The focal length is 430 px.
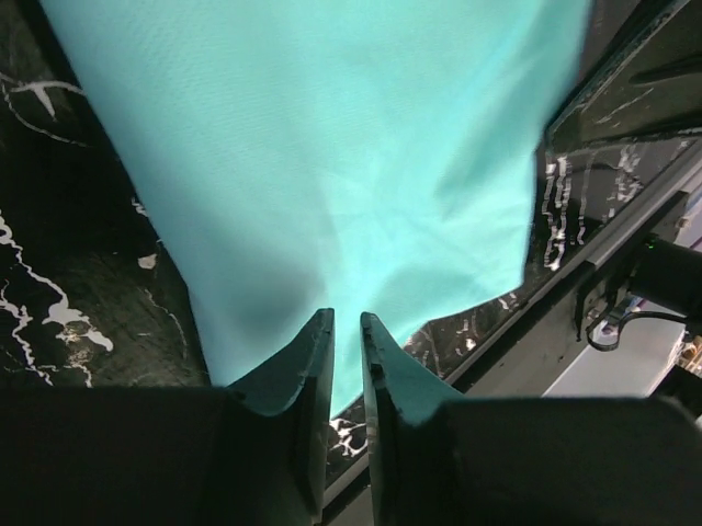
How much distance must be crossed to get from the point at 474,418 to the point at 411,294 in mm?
179

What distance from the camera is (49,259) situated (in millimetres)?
132

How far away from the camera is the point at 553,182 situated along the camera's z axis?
0.298 metres

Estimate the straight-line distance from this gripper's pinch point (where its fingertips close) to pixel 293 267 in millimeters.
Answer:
31

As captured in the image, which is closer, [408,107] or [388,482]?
[388,482]

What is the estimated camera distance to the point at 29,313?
0.443ft

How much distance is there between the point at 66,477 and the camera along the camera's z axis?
3.0 centimetres

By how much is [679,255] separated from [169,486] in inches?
19.61

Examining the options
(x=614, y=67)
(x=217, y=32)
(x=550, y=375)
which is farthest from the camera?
(x=550, y=375)

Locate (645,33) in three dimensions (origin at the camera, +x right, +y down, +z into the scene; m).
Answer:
(0.102, -0.081, 0.147)

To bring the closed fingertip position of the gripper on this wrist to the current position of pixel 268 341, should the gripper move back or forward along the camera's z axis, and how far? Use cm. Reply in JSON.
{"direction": "forward", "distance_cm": 2.2}

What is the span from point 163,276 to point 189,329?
2.7 cm

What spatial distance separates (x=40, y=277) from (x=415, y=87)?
0.469ft

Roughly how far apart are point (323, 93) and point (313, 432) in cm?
10.8

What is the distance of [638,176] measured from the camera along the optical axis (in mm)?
387

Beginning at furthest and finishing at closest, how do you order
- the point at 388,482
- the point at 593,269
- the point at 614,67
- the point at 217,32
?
the point at 593,269 → the point at 614,67 → the point at 217,32 → the point at 388,482

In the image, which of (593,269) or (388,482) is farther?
(593,269)

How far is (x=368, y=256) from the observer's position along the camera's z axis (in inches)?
7.29

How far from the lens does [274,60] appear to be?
12.7 cm

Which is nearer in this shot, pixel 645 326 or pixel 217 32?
pixel 217 32

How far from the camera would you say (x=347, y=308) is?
7.39 inches

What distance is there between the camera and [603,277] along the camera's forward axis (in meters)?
0.403

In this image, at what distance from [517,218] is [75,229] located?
20.1 centimetres

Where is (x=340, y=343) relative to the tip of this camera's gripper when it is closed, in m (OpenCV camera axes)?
(-0.003, 0.014, 0.039)

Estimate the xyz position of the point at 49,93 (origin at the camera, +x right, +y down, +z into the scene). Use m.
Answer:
(-0.084, -0.048, 0.117)

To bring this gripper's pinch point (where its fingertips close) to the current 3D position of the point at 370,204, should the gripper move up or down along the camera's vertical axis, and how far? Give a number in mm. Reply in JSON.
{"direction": "up", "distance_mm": 45}

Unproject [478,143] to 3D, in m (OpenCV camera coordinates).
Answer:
(0.057, -0.056, 0.192)
